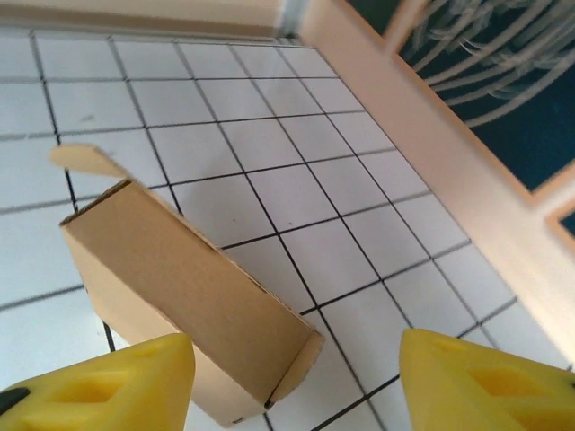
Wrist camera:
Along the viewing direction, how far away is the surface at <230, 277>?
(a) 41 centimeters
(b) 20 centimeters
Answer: b
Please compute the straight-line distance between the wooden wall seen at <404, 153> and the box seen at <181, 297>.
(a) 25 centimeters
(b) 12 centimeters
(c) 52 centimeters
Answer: c
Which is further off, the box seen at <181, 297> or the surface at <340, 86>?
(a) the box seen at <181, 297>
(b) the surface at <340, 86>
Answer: b
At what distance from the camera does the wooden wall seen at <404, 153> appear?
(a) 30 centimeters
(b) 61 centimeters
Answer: b
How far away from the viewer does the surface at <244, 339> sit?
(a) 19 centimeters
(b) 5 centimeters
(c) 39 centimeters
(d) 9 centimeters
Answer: a
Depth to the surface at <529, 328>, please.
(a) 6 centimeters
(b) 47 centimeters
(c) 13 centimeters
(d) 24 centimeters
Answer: b
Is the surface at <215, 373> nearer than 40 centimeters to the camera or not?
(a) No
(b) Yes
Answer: b
